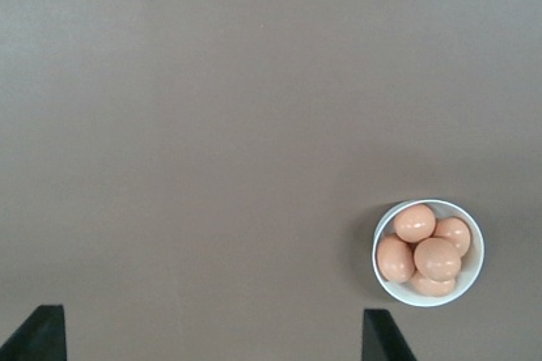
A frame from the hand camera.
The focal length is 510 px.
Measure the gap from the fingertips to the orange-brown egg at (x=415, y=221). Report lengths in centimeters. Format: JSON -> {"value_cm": 40.5}
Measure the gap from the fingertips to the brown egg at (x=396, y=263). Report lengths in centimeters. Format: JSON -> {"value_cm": 40.5}
